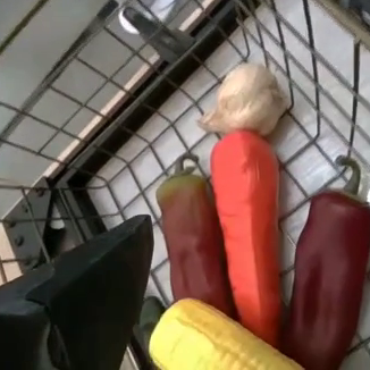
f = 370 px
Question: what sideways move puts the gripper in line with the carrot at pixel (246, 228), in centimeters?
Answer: 0.4 left

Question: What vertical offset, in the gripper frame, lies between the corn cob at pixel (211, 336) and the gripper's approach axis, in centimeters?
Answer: 8.5 down

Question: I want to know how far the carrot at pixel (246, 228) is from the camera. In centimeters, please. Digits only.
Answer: 21.2

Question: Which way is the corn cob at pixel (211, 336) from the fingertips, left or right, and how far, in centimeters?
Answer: 2.3 left

